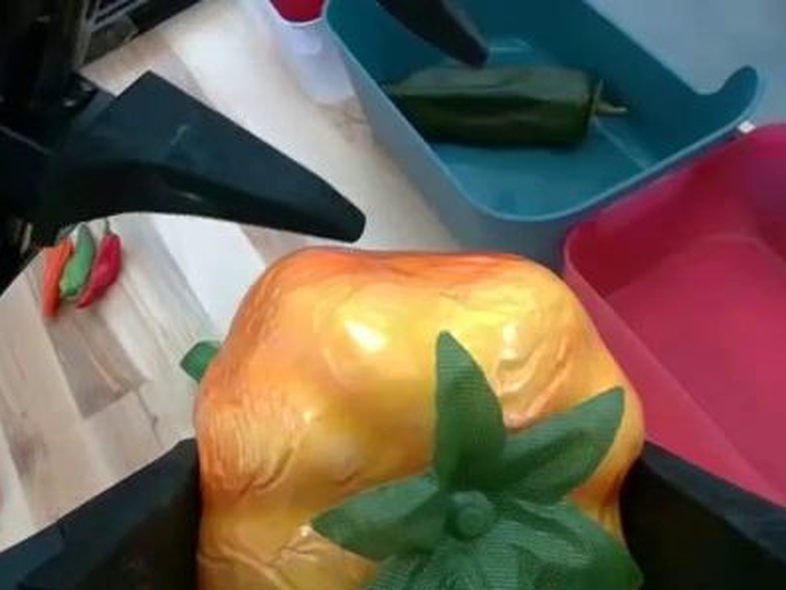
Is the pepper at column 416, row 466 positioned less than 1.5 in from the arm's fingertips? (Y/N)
Y
